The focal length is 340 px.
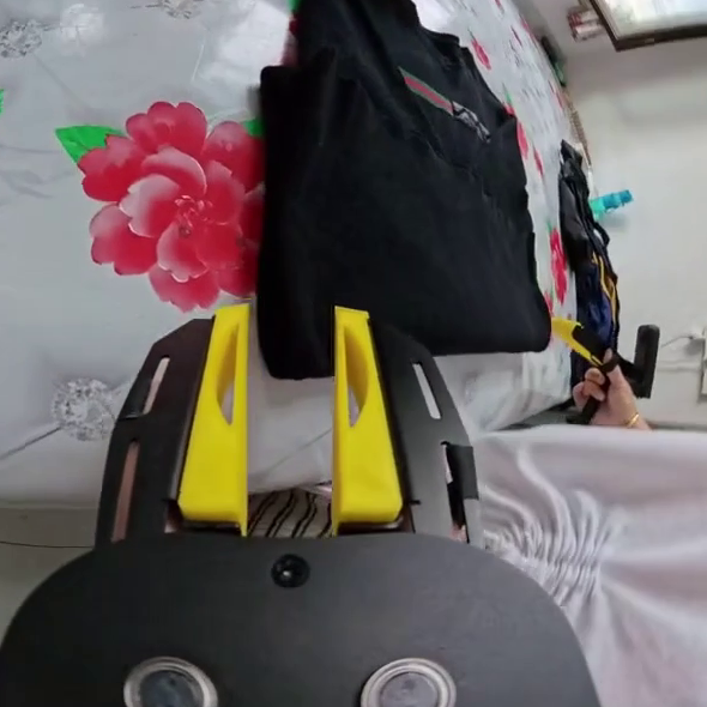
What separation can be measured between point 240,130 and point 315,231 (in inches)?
2.98

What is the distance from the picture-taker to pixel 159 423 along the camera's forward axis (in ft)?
0.236

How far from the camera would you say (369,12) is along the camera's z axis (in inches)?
7.84

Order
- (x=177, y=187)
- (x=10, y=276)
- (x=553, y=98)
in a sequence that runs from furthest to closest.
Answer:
(x=553, y=98)
(x=177, y=187)
(x=10, y=276)

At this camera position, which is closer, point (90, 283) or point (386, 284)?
point (90, 283)

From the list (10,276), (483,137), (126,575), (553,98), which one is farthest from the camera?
(553,98)

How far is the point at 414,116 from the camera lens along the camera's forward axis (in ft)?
0.812

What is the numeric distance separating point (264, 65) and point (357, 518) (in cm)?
24.5

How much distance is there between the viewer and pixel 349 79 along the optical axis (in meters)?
0.184

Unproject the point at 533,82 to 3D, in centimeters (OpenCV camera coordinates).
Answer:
(58.2, -77.0, 72.5)

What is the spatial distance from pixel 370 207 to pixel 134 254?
149 millimetres

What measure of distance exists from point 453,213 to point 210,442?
0.282m

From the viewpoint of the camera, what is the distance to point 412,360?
4.03 inches

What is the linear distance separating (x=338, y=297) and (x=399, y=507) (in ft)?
0.495

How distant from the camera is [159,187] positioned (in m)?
0.132

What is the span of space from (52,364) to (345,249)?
0.171 metres

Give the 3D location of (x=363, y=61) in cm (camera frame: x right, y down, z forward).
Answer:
(1.7, -21.7, 19.4)

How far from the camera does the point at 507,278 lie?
0.365m

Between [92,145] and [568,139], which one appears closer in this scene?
[92,145]

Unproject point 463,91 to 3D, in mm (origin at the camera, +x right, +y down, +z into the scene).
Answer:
(151, -315, 330)

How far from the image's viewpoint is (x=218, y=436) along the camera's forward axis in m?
0.074

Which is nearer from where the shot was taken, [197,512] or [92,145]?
[197,512]

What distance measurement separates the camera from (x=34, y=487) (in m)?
0.105
